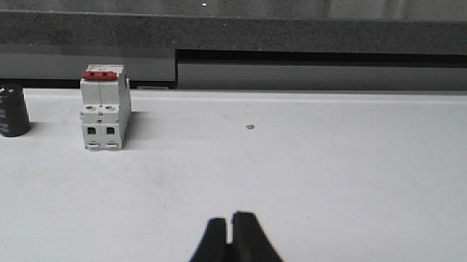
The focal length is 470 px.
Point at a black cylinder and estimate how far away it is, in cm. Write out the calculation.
Pixel: (7, 96)
Edges: (4, 85), (16, 135)
Size in pixels = √((16 − 4)² + (135 − 85)²) = 51 px
Real size ≈ 5.1 cm
Distance = focal length × real size ÷ size in pixels = 470 × 5.1 ÷ 51 = 47.0 cm
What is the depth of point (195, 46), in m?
0.538
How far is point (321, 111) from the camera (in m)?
0.541
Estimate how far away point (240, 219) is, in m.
0.109
